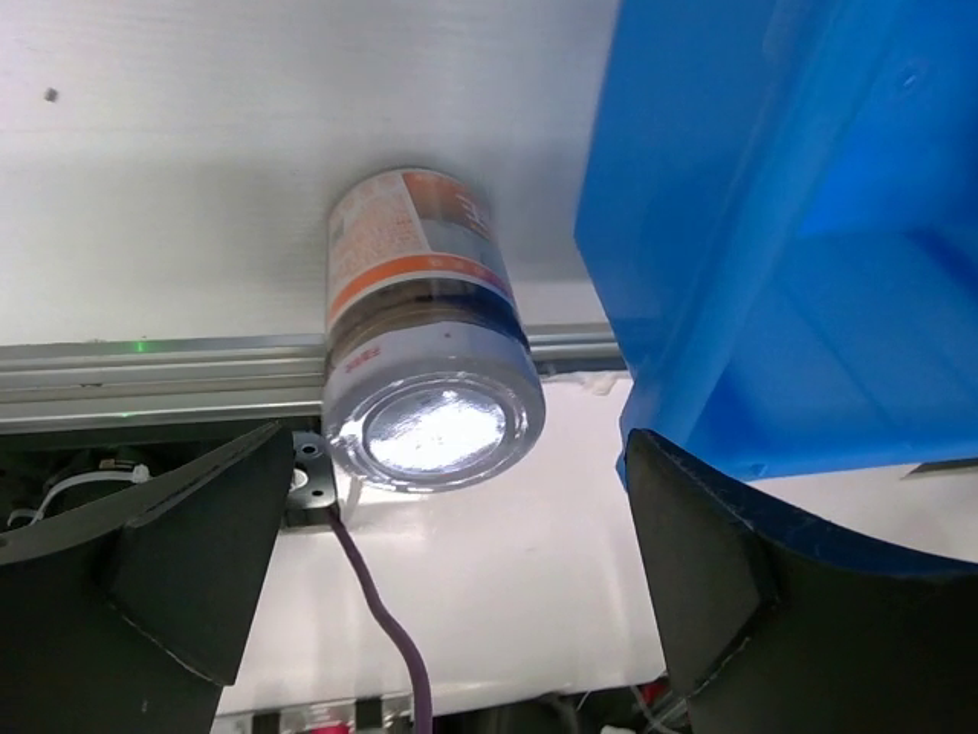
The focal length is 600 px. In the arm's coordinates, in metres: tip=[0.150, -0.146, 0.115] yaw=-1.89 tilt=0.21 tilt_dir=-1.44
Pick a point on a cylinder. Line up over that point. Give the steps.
Cylinder: pixel (433, 398)
Where the gripper would land: (450, 412)
Error right in the image ≈ -0.004 m
Error up in the image ≈ 0.006 m
Image right, in the arm's axes = (cos(yaw), sin(yaw)) = (cos(-1.89), sin(-1.89)) = (-0.314, -0.949)
Image up, in the arm's axes = (-sin(yaw), cos(yaw)) = (0.949, -0.314)
Move = error right × image right + error up × image up = -0.004 × (-0.314, -0.949) + 0.006 × (0.949, -0.314) = (0.007, 0.002) m
Goal = tip + move = (0.150, -0.146) + (0.007, 0.002) = (0.157, -0.144) m
Length of the move = √(0.007² + 0.002²) = 0.007 m
Lined up before moving (within 0.02 m)? 0.007 < 0.02, so yes
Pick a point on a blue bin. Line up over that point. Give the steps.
Blue bin: pixel (780, 213)
Where the gripper would land: (450, 412)
Error right in the image ≈ 0.058 m
Error up in the image ≈ 0.064 m
Image right, in the arm's axes = (cos(yaw), sin(yaw)) = (cos(-1.89), sin(-1.89)) = (-0.314, -0.949)
Image up, in the arm's axes = (-sin(yaw), cos(yaw)) = (0.949, -0.314)
Move = error right × image right + error up × image up = 0.058 × (-0.314, -0.949) + 0.064 × (0.949, -0.314) = (0.043, -0.075) m
Goal = tip + move = (0.150, -0.146) + (0.043, -0.075) = (0.193, -0.221) m
Length of the move = √(0.043² + (-0.075)²) = 0.086 m
Lined up before moving (within 0.02 m)? 0.086 ≥ 0.02, so no
